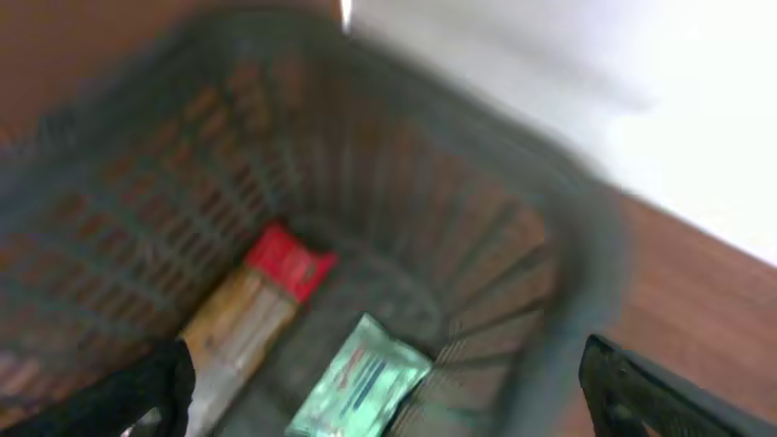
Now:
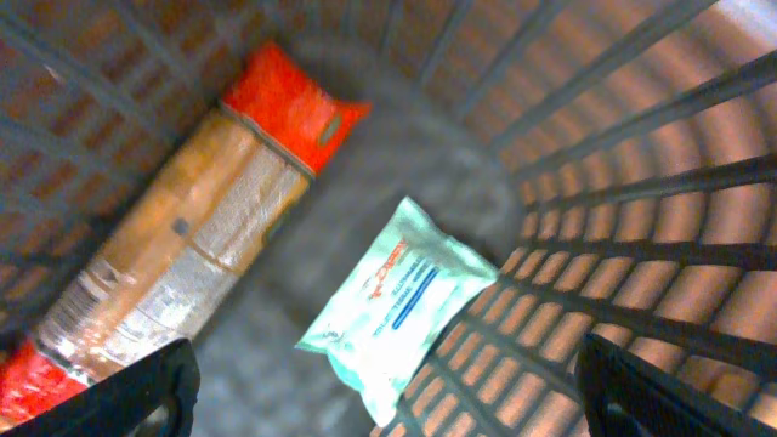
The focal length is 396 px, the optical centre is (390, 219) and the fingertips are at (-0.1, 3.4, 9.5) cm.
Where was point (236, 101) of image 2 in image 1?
[250, 259]
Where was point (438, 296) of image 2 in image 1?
[386, 382]
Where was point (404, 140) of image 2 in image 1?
[362, 276]
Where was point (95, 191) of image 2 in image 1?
[159, 321]
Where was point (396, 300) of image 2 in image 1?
[356, 388]
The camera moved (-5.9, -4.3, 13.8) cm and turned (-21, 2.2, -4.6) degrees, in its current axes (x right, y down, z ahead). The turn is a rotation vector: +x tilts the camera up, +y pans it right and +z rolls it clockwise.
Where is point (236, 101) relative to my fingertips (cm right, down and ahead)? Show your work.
Same point in image 1: (250, 259)
Lens distortion: small
Without the rotation = (250, 259) rotated by (21, -2.2, 4.6) degrees = (230, 98)
Shift in x = 230 - 236 = -6 px, too small to triangulate
Depth by eye ≈ 25.2 cm
Right of the camera = (x - centre x) * depth / focal length = (236 - 390) * 25.2 / 396 = -9.8 cm
Down from the camera = (y - centre y) * depth / focal length = (101 - 219) * 25.2 / 396 = -7.5 cm
From the fingertips = (right, down, depth) - fingertips = (-9.8, -7.5, 25.2) - (-0.1, 3.4, 9.5) = (-9.7, -10.9, 15.7) cm
If I closed now, would that point be between the fingertips? no
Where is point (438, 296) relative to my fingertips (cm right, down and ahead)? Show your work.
Same point in image 1: (386, 382)
Lens distortion: small
Without the rotation = (386, 382) rotated by (21, -2.2, 4.6) degrees = (365, 227)
Shift in x = 365 - 438 = -73 px
Pixels from centre = 365 - 390 = -25 px
Depth = (focal length * move right - pixels from centre * move ahead) / shift = (396 * (-5.9) - (-25) * 13.8) / (-73) = (-2336.4 - (-345)) / (-73) = -1991.4 / (-73) = 27.3 cm
Right of the camera = (x - centre x) * depth / focal length = (438 - 390) * 27.3 / 396 = 3.3 cm
Down from the camera = (y - centre y) * depth / focal length = (296 - 219) * 27.3 / 396 = 5.3 cm
From the fingertips = (right, down, depth) - fingertips = (3.3, 5.3, 27.3) - (-0.1, 3.4, 9.5) = (3.4, 1.9, 17.8) cm
If I closed now, would that point be between the fingertips? no
